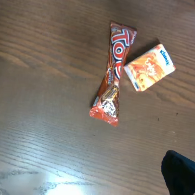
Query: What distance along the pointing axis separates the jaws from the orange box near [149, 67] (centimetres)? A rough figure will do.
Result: roughly 22cm
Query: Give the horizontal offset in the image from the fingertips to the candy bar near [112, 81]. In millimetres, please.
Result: 60mm right
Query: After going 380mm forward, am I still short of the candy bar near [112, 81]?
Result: nope
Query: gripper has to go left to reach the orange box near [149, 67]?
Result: nope
